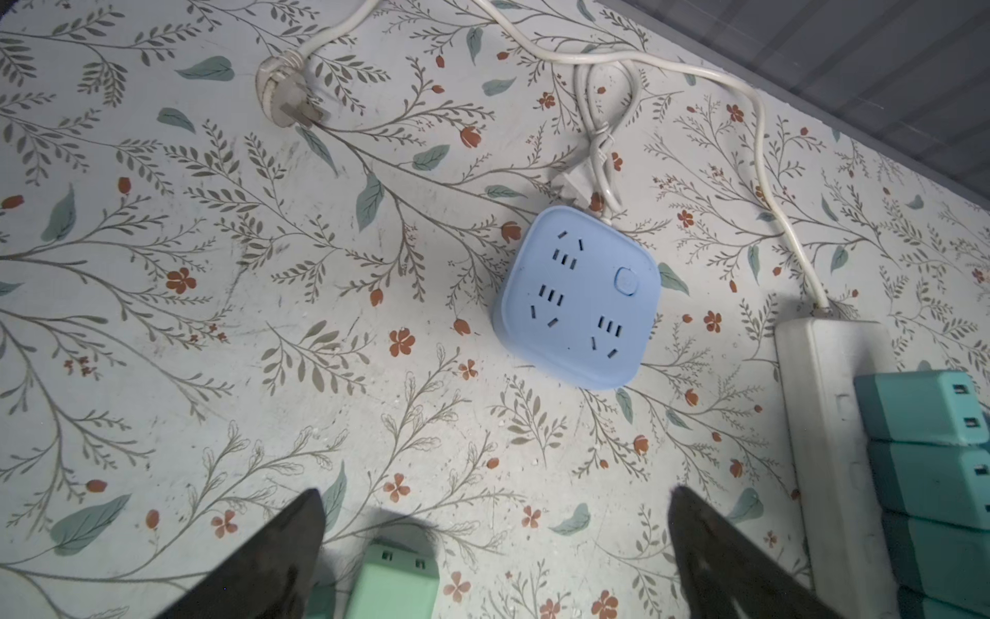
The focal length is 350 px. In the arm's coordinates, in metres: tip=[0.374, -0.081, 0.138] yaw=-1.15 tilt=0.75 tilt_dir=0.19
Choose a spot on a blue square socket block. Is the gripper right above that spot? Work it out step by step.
Blue square socket block: at (579, 297)
Spot straight below the gripper: (449, 453)
Error right in the picture ≈ 0.075 m
Error up in the picture ≈ 0.088 m
Picture right, in the arm's axes = (cos(yaw), sin(yaw)) = (cos(-1.15), sin(-1.15)) = (0.408, -0.913)
Picture up, in the arm's axes = (-sin(yaw), cos(yaw)) = (0.913, 0.408)
Move = error right × picture right + error up × picture up = 0.075 × (0.408, -0.913) + 0.088 × (0.913, 0.408) = (0.111, -0.033) m
Goal = tip + move = (0.374, -0.081) + (0.111, -0.033) = (0.485, -0.114) m
Length of the move = √(0.111² + (-0.033)²) = 0.116 m
Lined up (within 0.02 m)? 0.116 ≥ 0.02, so no
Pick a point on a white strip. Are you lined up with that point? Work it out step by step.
White strip: at (825, 428)
Spot straight below the gripper: (449, 453)
Error right in the picture ≈ 0.256 m
Error up in the picture ≈ 0.012 m
Picture right, in the arm's axes = (cos(yaw), sin(yaw)) = (cos(-1.15), sin(-1.15)) = (0.408, -0.913)
Picture up, in the arm's axes = (-sin(yaw), cos(yaw)) = (0.913, 0.408)
Move = error right × picture right + error up × picture up = 0.256 × (0.408, -0.913) + 0.012 × (0.913, 0.408) = (0.115, -0.229) m
Goal = tip + move = (0.374, -0.081) + (0.115, -0.229) = (0.489, -0.310) m
Length of the move = √(0.115² + (-0.229)²) = 0.256 m
Lined up (within 0.02 m)? 0.256 ≥ 0.02, so no
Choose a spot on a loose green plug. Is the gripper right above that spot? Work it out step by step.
Loose green plug: at (393, 584)
Spot straight below the gripper: (449, 453)
Error right in the picture ≈ -0.028 m
Error up in the picture ≈ -0.053 m
Picture right, in the arm's axes = (cos(yaw), sin(yaw)) = (cos(-1.15), sin(-1.15)) = (0.408, -0.913)
Picture up, in the arm's axes = (-sin(yaw), cos(yaw)) = (0.913, 0.408)
Move = error right × picture right + error up × picture up = -0.028 × (0.408, -0.913) + (-0.053) × (0.913, 0.408) = (-0.060, 0.004) m
Goal = tip + move = (0.374, -0.081) + (-0.060, 0.004) = (0.314, -0.077) m
Length of the move = √((-0.060)² + 0.004²) = 0.060 m
Lined up (within 0.02 m)? 0.060 ≥ 0.02, so no
